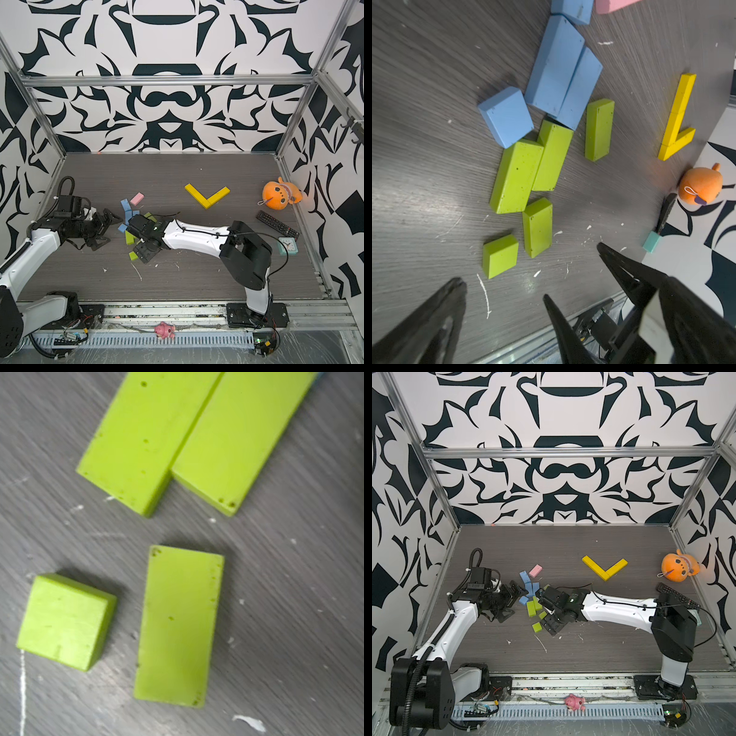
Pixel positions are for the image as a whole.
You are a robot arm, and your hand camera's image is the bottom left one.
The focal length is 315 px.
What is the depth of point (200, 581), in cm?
12.4
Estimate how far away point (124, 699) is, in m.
0.145
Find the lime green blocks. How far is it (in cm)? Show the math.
Position in the image: (177, 626)
Endpoints: (166, 702), (188, 549)
Span in the image = sqrt((188 - 166)^2 + (702 - 549)^2) = 155 px
True span: about 5.8 cm
Distance from the camera = focal length * true span / span in the image = 315 * 5.8 / 155 = 11.8 cm
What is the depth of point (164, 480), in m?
0.124
